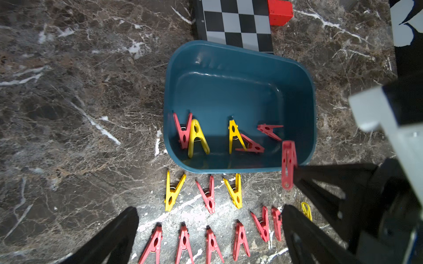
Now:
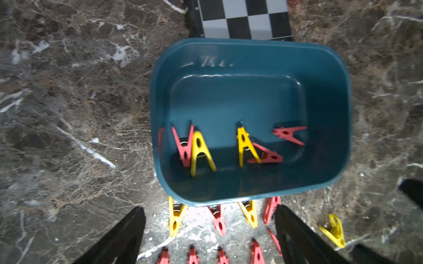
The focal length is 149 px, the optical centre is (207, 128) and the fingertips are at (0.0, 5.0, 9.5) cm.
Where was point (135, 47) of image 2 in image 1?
[148, 44]
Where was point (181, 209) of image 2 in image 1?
[177, 186]
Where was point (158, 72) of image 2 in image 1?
[172, 64]
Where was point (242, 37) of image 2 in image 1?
[237, 48]
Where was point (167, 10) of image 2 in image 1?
[177, 19]
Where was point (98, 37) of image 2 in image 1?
[118, 32]
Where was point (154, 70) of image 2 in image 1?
[169, 62]
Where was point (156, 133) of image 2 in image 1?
[166, 114]
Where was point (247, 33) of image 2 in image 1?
[240, 46]
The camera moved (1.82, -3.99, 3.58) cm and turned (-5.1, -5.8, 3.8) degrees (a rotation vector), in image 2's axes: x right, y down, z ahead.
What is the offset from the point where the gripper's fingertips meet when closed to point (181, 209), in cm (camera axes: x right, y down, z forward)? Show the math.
Same point in image 1: (177, 186)
Lens distortion: small
Without the rotation = (177, 186) rotated by (5.1, 5.8, -3.8) degrees = (196, 172)
Disparity in y = 172 - 209 = -37 px
Pixels from centre = 172 - 128 = 44 px
Depth = (focal length * move down - pixels from centre * move ahead) / disparity = (149 * (-3.99) - 44 * 3.58) / (-37) = (-594.51 - 157.52) / (-37) = -752.03 / (-37) = 20.3 cm
Right of the camera ~ -3.6 cm
Down from the camera ~ 10.4 cm
Offset = (right, down, depth) - fingertips = (-3.6, 10.4, 20.3) - (0.0, 5.0, 9.5) = (-3.6, 5.4, 10.8) cm
Is that point where the fingertips would close? no
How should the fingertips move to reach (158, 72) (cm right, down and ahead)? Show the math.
Same point in image 1: (172, 64)
Lens distortion: small
Without the rotation = (172, 64) rotated by (5.1, 5.8, -3.8) degrees = (182, 51)
Disparity in x = 182 - 158 = 24 px
Pixels from centre = 182 - 207 = -25 px
Depth = (focal length * move right - pixels from centre * move ahead) / disparity = (149 * 1.82 - (-25) * 3.58) / 24 = (271.18 - (-89.5)) / 24 = 360.68 / 24 = 15.0 cm
Right of the camera ~ -5.0 cm
Down from the camera ~ -5.2 cm
Offset = (right, down, depth) - fingertips = (-5.0, -5.2, 15.0) - (0.0, 5.0, 9.5) = (-5.0, -10.2, 5.5) cm
Is that point where the fingertips would close? no
